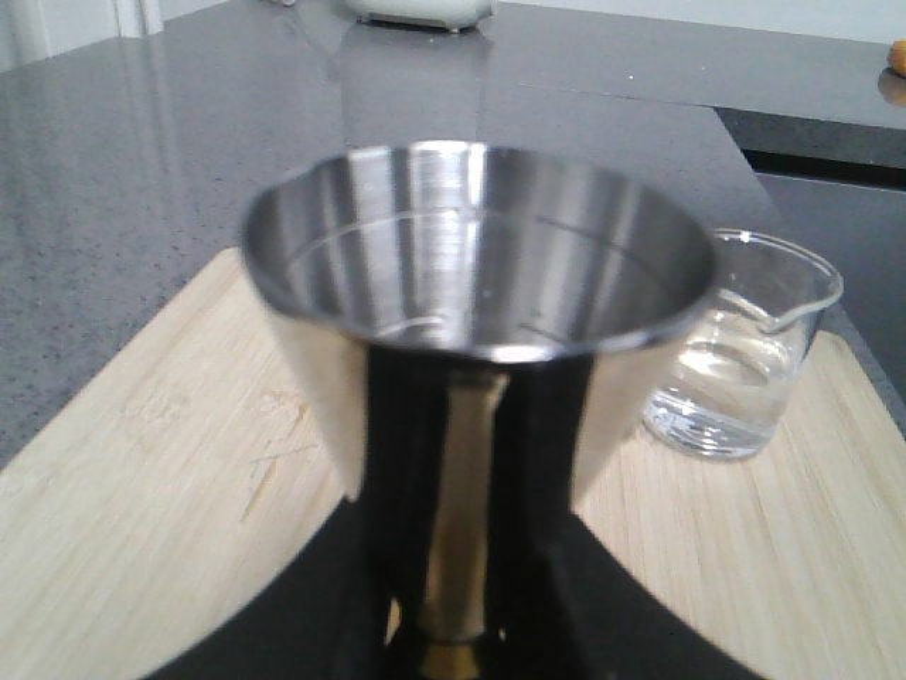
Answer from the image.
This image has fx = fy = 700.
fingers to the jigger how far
~43 mm
